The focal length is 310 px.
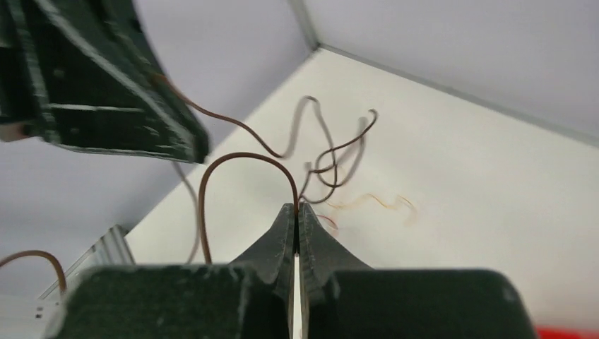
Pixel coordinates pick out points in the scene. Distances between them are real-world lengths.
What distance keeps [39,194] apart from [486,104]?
0.914 meters

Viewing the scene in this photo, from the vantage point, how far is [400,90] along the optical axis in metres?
0.650

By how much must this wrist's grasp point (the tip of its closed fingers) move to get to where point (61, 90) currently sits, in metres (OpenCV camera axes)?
(-0.121, -0.059, 0.007)

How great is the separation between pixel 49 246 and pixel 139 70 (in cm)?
78.2

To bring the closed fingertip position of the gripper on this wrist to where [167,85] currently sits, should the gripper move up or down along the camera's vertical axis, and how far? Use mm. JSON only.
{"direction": "up", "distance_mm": 61}

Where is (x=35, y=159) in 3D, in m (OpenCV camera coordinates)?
(-0.523, -0.020, 0.602)

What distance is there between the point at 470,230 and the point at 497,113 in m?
0.230

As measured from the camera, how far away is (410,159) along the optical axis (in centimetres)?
55.6

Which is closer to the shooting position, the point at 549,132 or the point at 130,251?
the point at 549,132

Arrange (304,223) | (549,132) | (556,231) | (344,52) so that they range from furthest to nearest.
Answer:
1. (344,52)
2. (549,132)
3. (556,231)
4. (304,223)

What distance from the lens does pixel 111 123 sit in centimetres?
15.7

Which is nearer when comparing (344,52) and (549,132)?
(549,132)

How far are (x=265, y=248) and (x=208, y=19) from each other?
2.347 ft

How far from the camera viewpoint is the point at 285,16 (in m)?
0.799

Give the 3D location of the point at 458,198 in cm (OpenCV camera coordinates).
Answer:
(25.8, 4.5, 48.8)

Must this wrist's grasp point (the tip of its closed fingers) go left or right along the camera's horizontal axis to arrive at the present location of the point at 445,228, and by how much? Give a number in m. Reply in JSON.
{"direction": "right", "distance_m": 0.230}

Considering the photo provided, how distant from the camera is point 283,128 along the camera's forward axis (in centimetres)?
72.5

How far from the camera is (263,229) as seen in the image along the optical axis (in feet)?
1.964

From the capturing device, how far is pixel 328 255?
82 millimetres

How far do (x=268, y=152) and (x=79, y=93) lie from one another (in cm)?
55.1

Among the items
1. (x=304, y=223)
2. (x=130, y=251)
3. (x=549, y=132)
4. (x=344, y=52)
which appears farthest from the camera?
(x=344, y=52)

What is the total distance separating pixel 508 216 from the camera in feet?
1.468

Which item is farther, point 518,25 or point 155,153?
point 518,25

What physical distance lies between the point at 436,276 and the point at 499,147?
575mm

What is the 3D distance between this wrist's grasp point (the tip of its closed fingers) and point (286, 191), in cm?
47.8

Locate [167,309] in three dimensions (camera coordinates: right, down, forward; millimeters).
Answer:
(-13, 14, 30)

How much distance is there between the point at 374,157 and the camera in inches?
23.20
